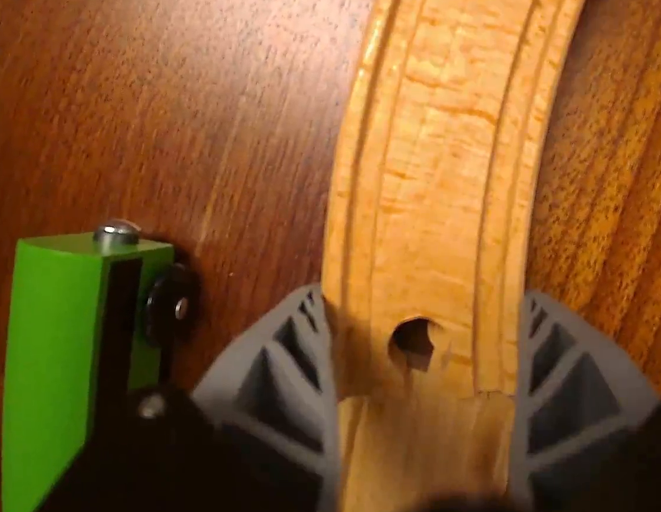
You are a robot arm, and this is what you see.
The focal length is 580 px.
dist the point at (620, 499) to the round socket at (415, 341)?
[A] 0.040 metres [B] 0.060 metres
[B] 0.060 metres
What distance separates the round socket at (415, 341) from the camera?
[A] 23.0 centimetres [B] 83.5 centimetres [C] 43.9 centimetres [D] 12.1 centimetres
[D] 12.1 centimetres
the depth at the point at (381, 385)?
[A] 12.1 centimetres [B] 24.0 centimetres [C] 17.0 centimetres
[A] 12.1 centimetres
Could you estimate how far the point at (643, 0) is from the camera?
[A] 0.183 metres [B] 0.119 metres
[B] 0.119 metres
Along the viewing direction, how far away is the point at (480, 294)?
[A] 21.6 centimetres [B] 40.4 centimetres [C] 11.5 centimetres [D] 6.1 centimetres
[C] 11.5 centimetres
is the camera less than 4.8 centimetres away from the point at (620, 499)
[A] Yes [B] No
[B] No
